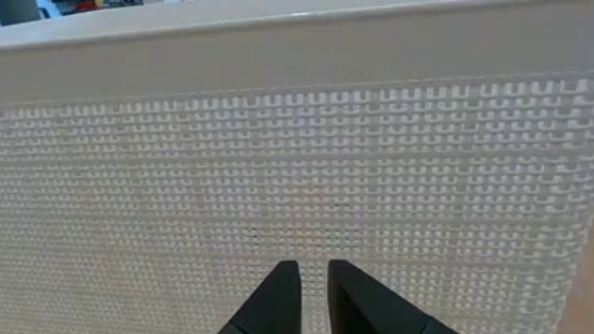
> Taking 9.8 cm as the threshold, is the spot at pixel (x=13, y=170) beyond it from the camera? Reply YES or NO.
YES
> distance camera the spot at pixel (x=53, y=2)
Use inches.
~170.1 in
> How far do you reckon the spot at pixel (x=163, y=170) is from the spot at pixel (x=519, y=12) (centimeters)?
~13.4 cm
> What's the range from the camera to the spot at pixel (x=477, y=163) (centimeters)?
~16.6 cm
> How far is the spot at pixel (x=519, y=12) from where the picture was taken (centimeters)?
~14.2 cm
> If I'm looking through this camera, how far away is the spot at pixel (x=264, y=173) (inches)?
~7.1 in
